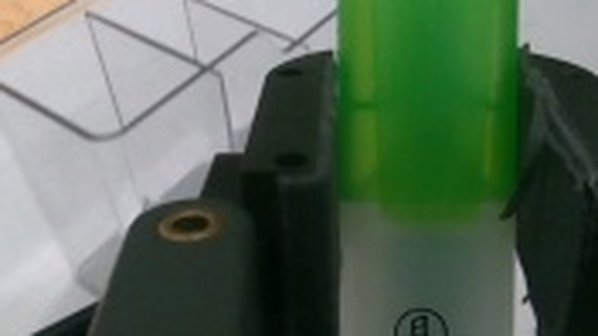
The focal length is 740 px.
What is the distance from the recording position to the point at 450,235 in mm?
99

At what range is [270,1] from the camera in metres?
0.308

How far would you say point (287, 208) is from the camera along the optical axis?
8.3cm

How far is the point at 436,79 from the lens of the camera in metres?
0.098

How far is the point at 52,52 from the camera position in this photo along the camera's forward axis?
0.245 metres

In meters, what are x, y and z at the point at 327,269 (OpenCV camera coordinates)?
(0.004, 0.012, 0.085)

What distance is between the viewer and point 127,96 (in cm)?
25.9

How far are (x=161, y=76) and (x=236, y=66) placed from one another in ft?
0.114

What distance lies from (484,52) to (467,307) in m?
0.034

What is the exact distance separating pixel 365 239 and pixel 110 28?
17.6 centimetres

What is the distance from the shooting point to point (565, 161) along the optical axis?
0.087 meters

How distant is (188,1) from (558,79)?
20.1 centimetres

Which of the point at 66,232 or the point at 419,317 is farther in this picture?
the point at 66,232

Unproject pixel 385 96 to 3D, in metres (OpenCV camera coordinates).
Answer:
(0.012, -0.010, 0.100)

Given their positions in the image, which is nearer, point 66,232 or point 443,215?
point 443,215

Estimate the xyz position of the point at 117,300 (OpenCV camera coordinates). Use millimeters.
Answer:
(-17, 12, 70)

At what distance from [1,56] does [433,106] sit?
0.567ft

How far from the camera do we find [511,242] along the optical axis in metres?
0.099

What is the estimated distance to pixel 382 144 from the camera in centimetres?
10.0
